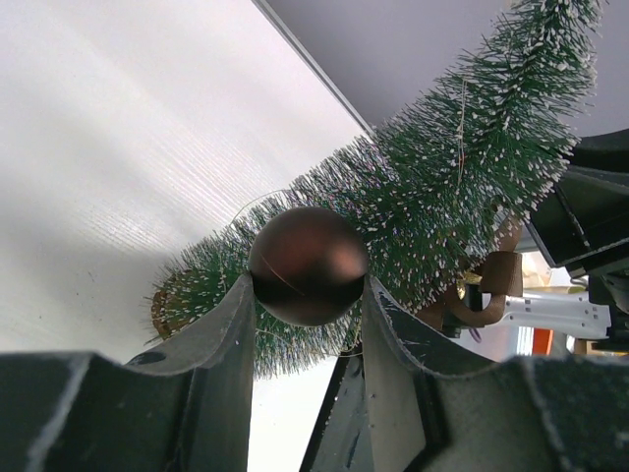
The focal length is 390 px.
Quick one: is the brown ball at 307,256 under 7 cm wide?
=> Yes.
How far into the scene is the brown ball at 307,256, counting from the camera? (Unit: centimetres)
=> 14.6 cm.
